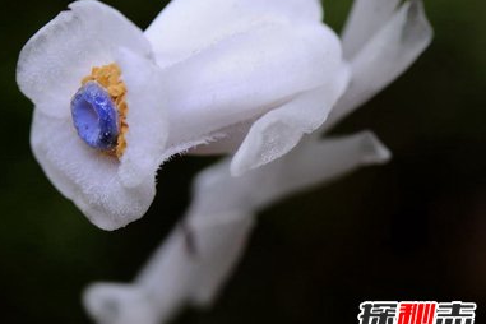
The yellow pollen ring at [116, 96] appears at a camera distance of 12 cm.
